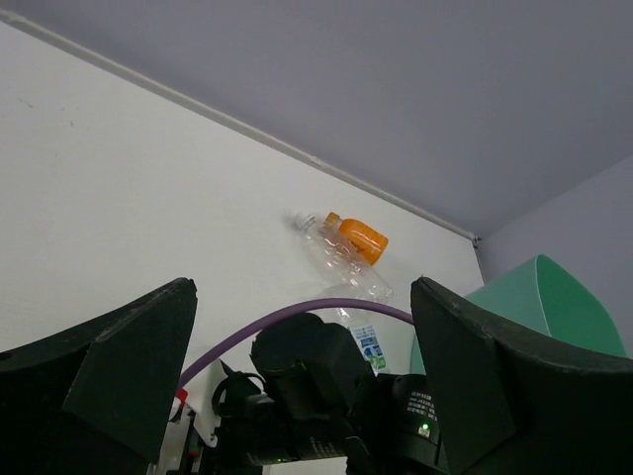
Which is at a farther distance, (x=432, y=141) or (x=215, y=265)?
(x=432, y=141)

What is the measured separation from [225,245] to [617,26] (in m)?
0.709

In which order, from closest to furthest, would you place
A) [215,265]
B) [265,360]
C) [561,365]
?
[561,365] → [265,360] → [215,265]

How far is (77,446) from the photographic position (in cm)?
7.7

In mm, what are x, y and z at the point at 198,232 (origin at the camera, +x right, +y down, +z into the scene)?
(-177, -16, 566)

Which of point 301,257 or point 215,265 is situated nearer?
point 215,265

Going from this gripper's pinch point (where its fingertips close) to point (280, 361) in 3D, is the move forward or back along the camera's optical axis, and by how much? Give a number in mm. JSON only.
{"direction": "forward", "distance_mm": 109}

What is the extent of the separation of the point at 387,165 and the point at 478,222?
34.5 cm

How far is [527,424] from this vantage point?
0.230ft

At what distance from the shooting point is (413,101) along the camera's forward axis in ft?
2.375

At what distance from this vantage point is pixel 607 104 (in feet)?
2.396

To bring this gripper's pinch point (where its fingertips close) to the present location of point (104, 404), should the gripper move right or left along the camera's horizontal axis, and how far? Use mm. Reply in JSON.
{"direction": "left", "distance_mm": 42}

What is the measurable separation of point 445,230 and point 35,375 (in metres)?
0.993

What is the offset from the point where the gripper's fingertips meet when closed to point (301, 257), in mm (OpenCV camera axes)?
(-25, 8, 507)

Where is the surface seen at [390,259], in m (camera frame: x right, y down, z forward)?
(0.145, 0.034, 0.793)

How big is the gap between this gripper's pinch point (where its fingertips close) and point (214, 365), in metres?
0.215

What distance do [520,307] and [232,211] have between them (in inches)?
17.65

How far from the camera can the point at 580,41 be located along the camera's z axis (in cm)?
62.9

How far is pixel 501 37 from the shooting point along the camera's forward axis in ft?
2.047

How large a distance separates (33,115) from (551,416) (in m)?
0.643

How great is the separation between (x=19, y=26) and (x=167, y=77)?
8.34 inches

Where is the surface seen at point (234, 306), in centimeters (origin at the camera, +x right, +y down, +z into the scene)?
(-11.8, 8.8, 54.1)

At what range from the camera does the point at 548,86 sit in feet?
2.291

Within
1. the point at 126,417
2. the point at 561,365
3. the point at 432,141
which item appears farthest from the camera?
the point at 432,141

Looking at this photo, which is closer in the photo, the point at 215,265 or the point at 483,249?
the point at 215,265

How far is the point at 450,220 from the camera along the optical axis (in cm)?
102.2

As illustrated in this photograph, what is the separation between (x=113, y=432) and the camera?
90mm
